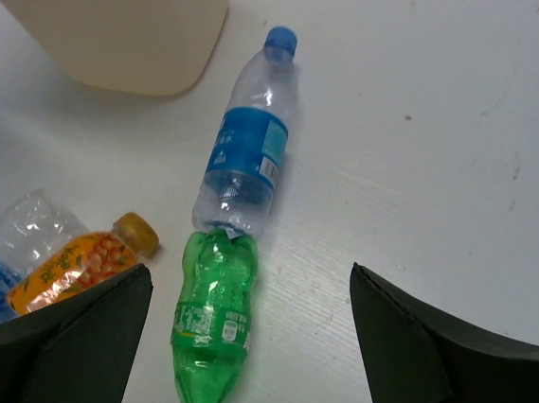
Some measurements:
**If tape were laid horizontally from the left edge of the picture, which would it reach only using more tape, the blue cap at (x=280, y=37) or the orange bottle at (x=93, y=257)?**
the blue cap

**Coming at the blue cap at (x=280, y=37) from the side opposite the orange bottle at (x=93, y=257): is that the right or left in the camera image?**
right

